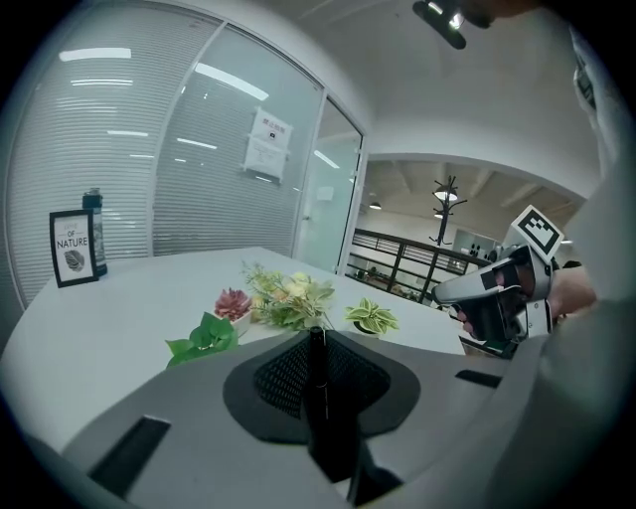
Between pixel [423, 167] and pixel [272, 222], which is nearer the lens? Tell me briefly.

Pixel [272, 222] is closer to the camera.

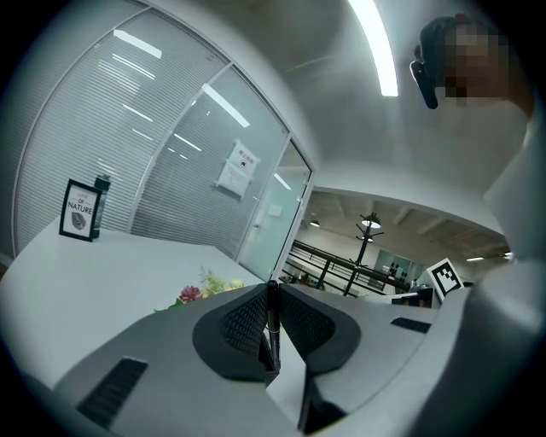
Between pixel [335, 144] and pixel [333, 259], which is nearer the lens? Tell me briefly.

Pixel [333, 259] is closer to the camera.

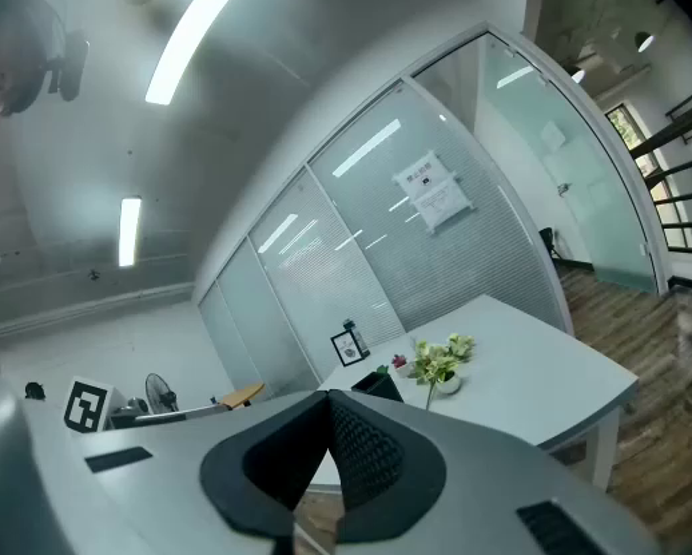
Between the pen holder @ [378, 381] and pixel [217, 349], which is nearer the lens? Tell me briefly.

The pen holder @ [378, 381] is closer to the camera.

